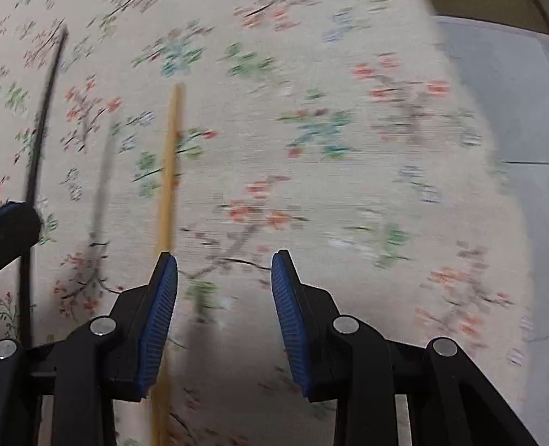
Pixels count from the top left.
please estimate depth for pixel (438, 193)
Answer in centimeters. Looks like 15.9 cm.
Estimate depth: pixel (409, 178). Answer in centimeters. Close to 16.3 cm.
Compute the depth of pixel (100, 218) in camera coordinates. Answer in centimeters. I'd say 17.8 cm.
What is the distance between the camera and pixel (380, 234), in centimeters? That's 16.0 cm.
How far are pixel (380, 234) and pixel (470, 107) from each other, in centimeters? Just about 9.7 cm.
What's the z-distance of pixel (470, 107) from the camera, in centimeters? It's roughly 16.7 cm from the lens.
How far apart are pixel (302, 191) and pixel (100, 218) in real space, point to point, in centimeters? My estimate is 11.7 cm.
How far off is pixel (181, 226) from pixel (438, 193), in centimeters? I get 13.5 cm.
